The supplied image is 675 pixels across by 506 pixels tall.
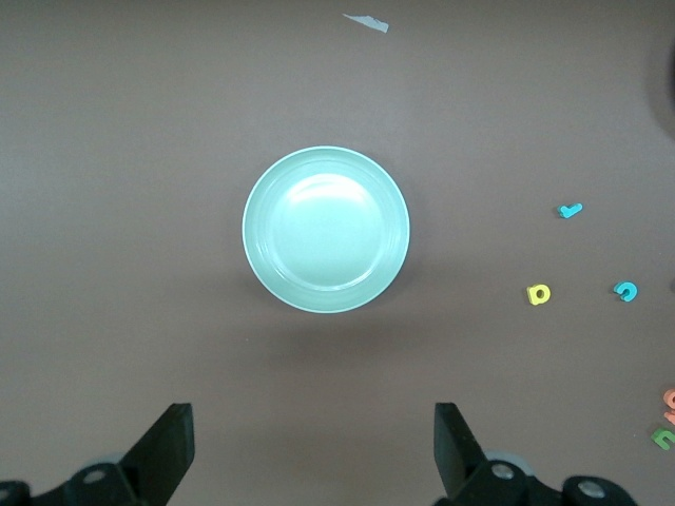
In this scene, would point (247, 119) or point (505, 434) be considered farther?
point (505, 434)

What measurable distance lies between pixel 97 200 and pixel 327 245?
0.291 meters

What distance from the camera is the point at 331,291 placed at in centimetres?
50.7

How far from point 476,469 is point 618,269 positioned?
515 millimetres

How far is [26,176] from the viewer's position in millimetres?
500

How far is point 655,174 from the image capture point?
50.0 centimetres

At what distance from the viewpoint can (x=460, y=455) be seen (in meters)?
0.115

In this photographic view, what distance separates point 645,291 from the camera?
518 mm

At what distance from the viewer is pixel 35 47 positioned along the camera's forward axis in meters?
0.481

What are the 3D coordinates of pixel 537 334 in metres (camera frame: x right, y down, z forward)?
(0.254, 0.099, 0.525)

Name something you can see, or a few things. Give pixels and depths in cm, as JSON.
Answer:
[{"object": "green plate", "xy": [325, 231], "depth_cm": 50.1}]

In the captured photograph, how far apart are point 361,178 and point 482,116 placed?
165 millimetres

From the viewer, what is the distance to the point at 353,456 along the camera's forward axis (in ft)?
1.789

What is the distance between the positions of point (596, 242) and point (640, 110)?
16.7 cm

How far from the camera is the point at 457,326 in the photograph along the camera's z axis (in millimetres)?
523

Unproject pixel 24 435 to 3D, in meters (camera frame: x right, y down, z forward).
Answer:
(-0.422, 0.238, 0.541)
